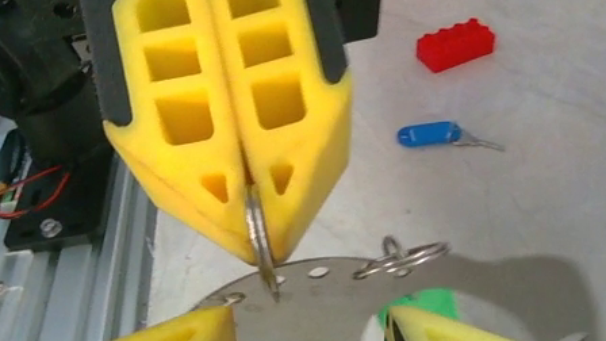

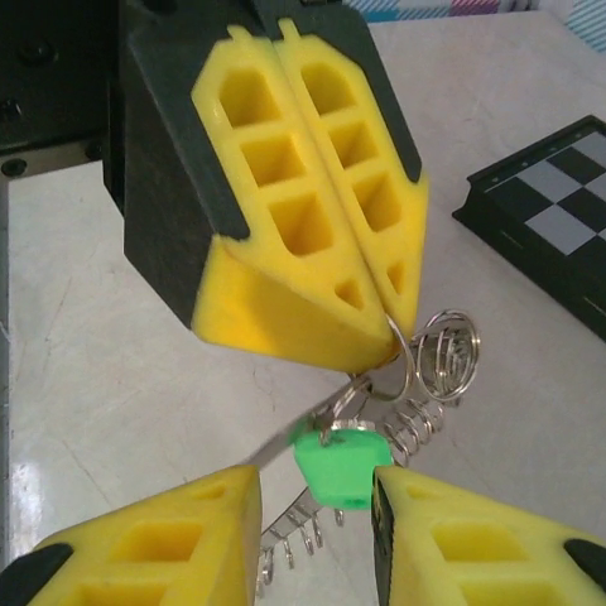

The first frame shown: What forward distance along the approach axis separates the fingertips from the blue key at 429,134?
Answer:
29.4 centimeters
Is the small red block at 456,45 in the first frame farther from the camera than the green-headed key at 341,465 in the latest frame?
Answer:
Yes
